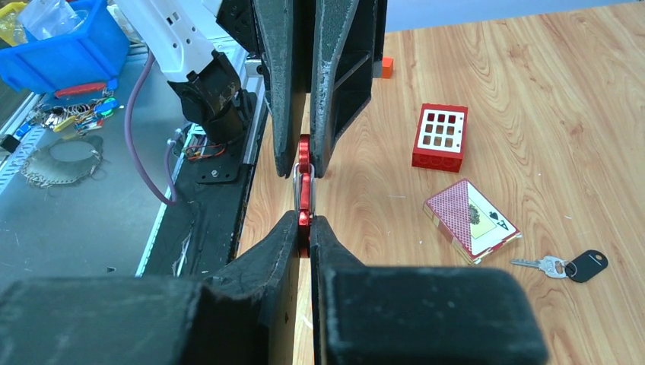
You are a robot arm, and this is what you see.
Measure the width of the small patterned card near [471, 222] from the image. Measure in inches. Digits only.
3.6
